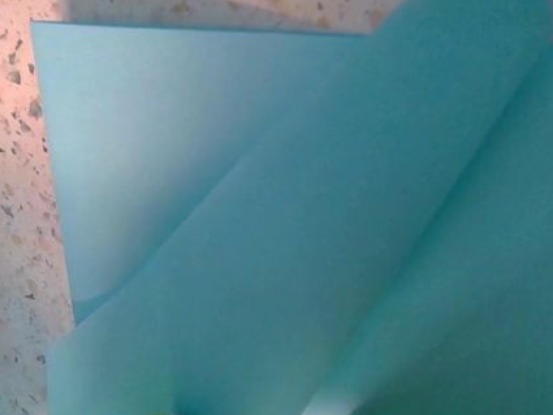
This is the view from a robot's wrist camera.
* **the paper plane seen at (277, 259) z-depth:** 7.9 cm
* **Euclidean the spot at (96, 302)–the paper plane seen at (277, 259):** 4.7 cm
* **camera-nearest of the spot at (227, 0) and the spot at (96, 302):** The spot at (227, 0)
